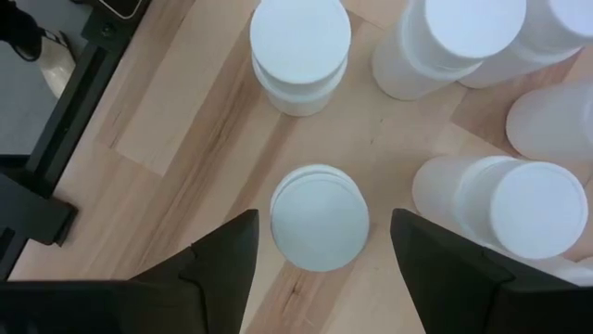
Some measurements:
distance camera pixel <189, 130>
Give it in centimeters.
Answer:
17.6 cm.
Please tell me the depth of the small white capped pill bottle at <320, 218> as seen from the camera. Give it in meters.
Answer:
0.107 m.
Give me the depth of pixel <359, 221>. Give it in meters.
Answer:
0.107 m.
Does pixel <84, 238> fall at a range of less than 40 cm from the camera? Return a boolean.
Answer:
True
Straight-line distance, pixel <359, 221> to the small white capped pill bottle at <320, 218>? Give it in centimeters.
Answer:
1.4 cm.
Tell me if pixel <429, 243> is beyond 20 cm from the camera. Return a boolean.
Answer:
False
